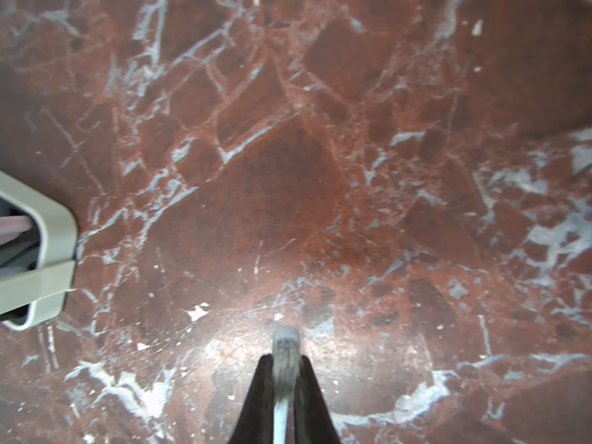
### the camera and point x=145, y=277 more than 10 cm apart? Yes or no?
yes

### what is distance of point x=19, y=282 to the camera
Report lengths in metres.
0.132 m

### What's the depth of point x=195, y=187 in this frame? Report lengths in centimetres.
14.3 cm

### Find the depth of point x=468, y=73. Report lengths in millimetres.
117 mm

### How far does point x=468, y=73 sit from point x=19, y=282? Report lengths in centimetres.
25.1 cm

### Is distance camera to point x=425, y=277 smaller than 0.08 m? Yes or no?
no

